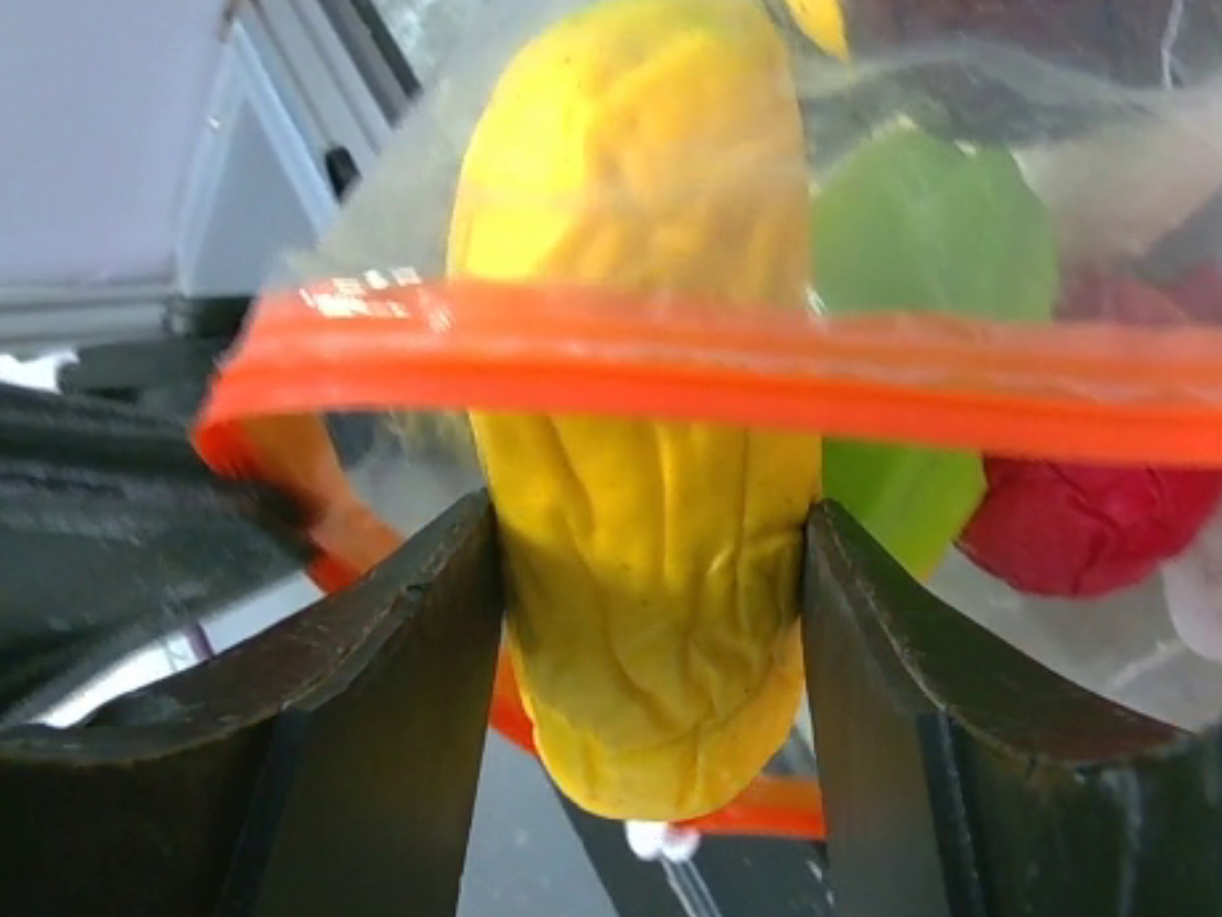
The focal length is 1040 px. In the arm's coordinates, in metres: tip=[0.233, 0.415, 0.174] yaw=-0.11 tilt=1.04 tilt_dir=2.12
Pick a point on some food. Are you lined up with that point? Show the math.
Food: pixel (634, 149)
Going straight down, the gripper lands at: (1131, 407)
Error right in the image ≈ 0.021 m, ignoring height (the point only appears left of the landing spot because of the viewpoint)
Error up in the image ≈ 0.049 m
Image right, in the arm's axes = (cos(yaw), sin(yaw)) = (cos(-0.11), sin(-0.11)) = (0.994, -0.110)
Image up, in the arm's axes = (-sin(yaw), cos(yaw)) = (0.110, 0.994)
Move = error right × image right + error up × image up = 0.021 × (0.994, -0.110) + 0.049 × (0.110, 0.994) = (0.026, 0.046) m
Goal = tip + move = (0.233, 0.415) + (0.026, 0.046) = (0.259, 0.461) m
Length of the move = √(0.026² + 0.046²) = 0.053 m
Lined up (within 0.02 m)? 0.053 ≥ 0.02, so no
